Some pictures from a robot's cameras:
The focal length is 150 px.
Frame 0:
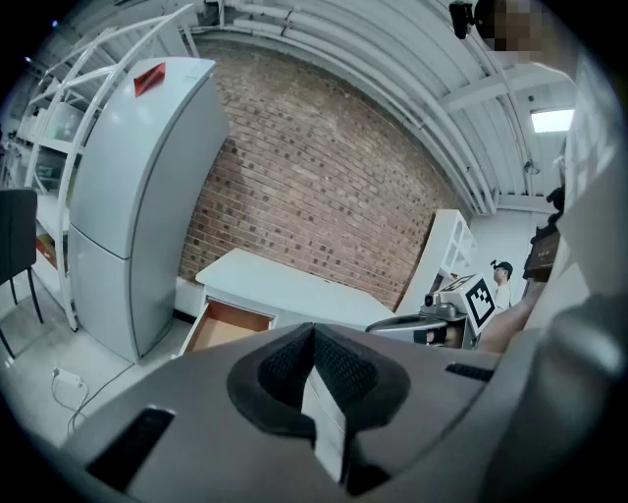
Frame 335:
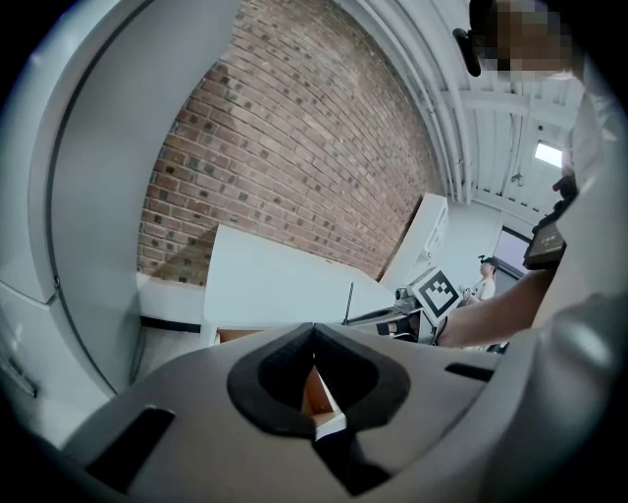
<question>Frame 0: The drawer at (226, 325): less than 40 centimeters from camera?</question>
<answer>no</answer>
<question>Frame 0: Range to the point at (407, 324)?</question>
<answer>17.2 centimeters</answer>
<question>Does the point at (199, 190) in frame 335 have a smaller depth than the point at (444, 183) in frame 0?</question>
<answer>yes</answer>
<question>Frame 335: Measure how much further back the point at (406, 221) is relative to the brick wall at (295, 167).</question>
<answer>90.2 centimeters</answer>
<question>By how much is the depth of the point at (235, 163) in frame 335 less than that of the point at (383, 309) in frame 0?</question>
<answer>45.7 centimeters</answer>
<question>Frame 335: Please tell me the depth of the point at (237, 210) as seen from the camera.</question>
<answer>69.7 centimeters</answer>
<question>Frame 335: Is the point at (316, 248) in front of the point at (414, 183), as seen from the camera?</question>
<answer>yes</answer>
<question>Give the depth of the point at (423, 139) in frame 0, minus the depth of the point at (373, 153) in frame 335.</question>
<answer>29.4 centimeters</answer>
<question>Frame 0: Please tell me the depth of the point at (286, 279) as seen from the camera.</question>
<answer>86.5 centimeters</answer>
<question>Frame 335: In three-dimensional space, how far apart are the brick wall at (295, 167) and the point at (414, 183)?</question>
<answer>148.1 centimeters</answer>
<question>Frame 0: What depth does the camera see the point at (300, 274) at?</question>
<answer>109.7 centimeters</answer>
